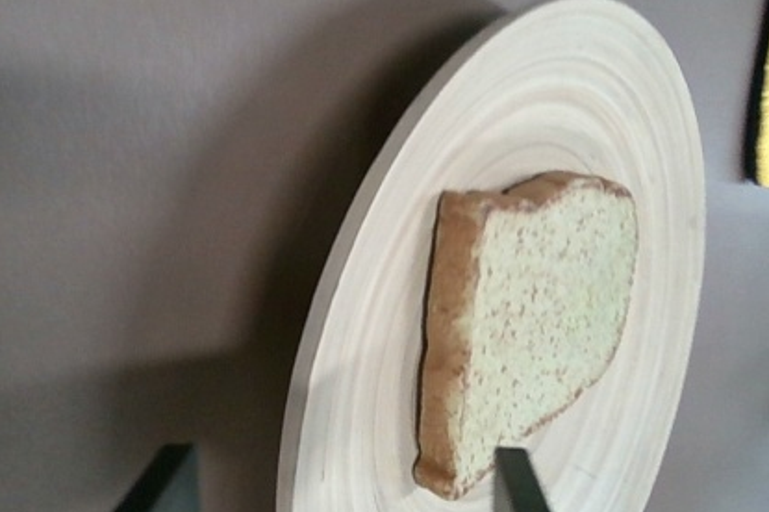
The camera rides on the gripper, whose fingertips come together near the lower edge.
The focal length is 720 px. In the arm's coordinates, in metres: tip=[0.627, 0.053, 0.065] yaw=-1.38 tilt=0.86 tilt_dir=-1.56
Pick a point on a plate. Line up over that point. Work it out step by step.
Plate: pixel (571, 86)
Spot straight below the gripper: (174, 414)
Gap right in the image ~ 0.169 m
Gap up in the image ~ 0.090 m
Image right, in the arm's axes = (cos(yaw), sin(yaw)) = (cos(-1.38), sin(-1.38)) = (0.190, -0.982)
Image up, in the arm's axes = (-sin(yaw), cos(yaw)) = (0.982, 0.190)
Move = gap right * image right + gap up * image up = 0.169 * (0.190, -0.982) + 0.090 * (0.982, 0.190) = (0.120, -0.149) m
Goal = tip + move = (0.627, 0.053) + (0.120, -0.149) = (0.747, -0.096) m
Length of the move = sqrt(0.120**2 + (-0.149)**2) = 0.191 m
Lined up to begin with (within 0.02 m)? 0.191 >= 0.02, so no
